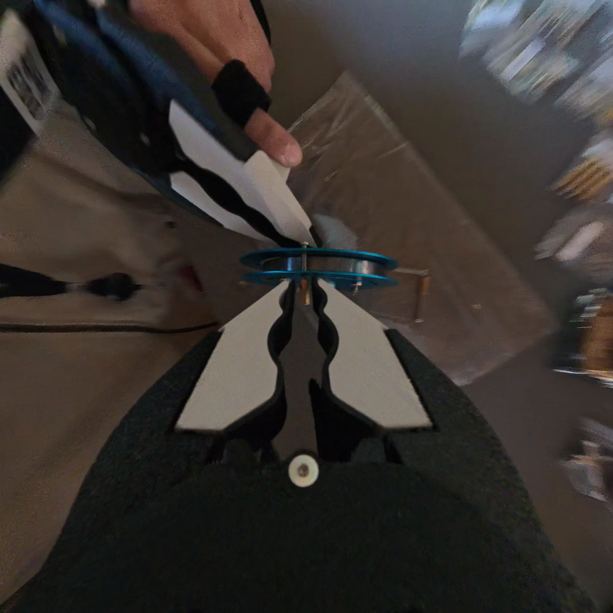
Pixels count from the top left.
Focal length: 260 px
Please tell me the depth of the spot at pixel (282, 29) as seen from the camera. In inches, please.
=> I'd estimate 10.9 in.
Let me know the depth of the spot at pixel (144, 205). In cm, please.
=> Approximately 29.1 cm.
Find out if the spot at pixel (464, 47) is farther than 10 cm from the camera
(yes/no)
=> Yes.
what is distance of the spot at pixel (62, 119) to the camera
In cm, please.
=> It's 24.5 cm away.
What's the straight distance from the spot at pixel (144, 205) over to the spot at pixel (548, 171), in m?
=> The distance is about 0.397 m.
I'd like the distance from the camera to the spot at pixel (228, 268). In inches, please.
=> Maybe 11.3 in.
